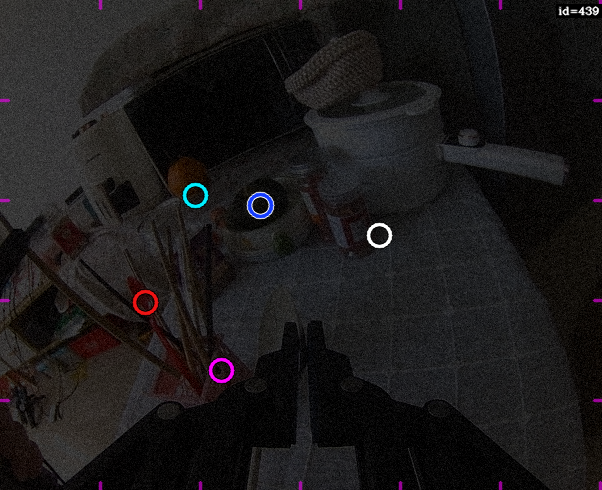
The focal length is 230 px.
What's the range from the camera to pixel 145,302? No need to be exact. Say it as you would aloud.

Twenty-five centimetres

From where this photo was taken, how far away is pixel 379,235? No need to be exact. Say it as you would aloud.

Forty-three centimetres

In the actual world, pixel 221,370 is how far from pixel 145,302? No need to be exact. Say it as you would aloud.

Ten centimetres

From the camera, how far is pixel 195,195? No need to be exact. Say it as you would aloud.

Fifty centimetres

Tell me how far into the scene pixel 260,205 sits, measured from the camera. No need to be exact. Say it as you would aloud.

Forty-four centimetres

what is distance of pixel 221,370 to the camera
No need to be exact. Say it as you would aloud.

Twenty-four centimetres

